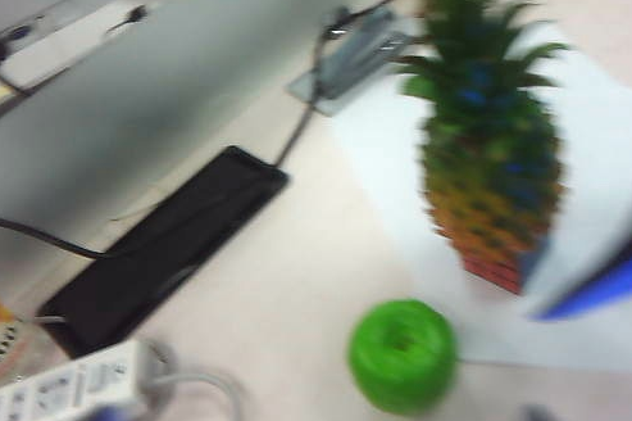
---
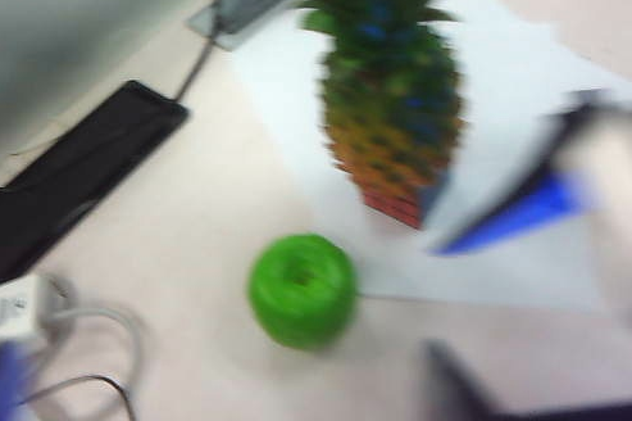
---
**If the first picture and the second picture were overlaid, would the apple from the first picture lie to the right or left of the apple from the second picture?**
Right.

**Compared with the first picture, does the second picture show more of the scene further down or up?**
Down.

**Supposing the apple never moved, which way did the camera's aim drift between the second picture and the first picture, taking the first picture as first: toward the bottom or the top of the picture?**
The bottom.

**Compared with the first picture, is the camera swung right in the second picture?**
Yes.

